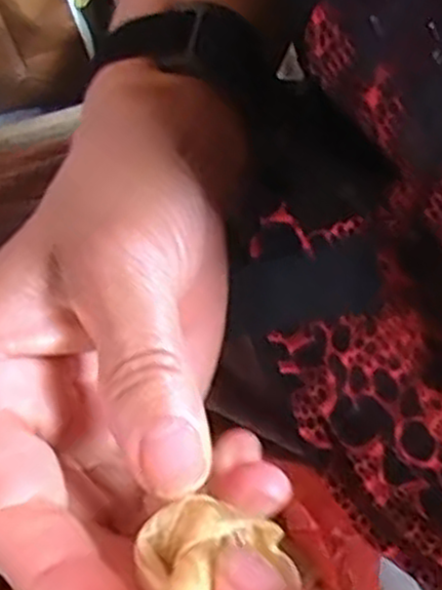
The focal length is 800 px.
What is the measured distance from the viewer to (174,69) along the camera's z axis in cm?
24.9

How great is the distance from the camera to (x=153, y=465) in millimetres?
177

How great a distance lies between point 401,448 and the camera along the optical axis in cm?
33.1

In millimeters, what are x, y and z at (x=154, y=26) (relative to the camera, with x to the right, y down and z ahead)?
(-22, -90, 260)

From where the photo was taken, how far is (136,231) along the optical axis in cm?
19.2

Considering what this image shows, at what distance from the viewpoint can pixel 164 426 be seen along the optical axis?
0.180 meters

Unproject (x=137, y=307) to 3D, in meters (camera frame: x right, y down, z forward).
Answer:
(-0.019, 0.002, 0.185)

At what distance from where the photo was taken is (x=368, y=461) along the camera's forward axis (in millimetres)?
363

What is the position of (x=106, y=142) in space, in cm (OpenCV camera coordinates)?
(-3.2, -4.4, 22.4)

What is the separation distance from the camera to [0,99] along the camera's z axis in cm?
91.0

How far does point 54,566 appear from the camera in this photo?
170mm

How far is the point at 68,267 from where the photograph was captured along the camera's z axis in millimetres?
196

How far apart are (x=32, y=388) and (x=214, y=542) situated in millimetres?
59
